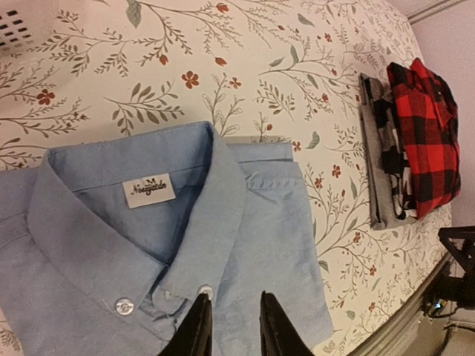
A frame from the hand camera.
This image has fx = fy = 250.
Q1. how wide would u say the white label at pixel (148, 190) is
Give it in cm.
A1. 1.8 cm

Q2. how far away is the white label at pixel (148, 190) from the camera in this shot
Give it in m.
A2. 0.162 m

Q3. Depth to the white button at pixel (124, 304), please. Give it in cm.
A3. 14.0 cm

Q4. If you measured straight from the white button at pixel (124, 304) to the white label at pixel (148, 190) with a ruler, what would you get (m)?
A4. 0.079 m

